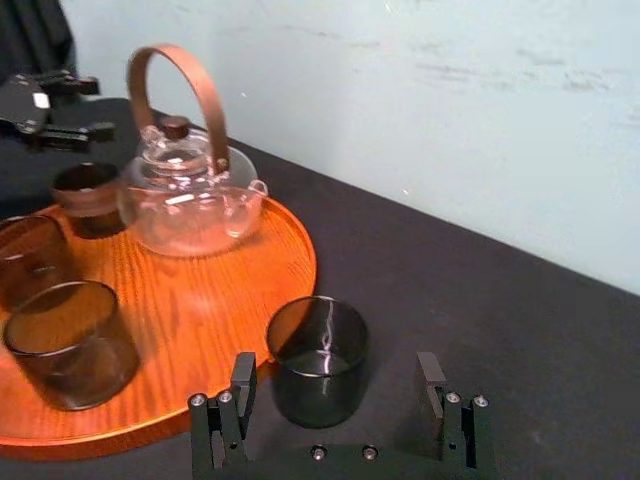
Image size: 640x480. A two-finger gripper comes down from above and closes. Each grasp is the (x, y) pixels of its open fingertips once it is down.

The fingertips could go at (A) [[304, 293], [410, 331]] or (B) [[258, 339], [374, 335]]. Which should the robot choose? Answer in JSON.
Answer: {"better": "B", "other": "misses"}

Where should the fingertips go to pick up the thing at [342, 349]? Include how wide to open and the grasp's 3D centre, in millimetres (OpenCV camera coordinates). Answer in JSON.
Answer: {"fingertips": [[252, 361], [382, 362]], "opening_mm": 86, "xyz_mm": [-3, 77, 261]}

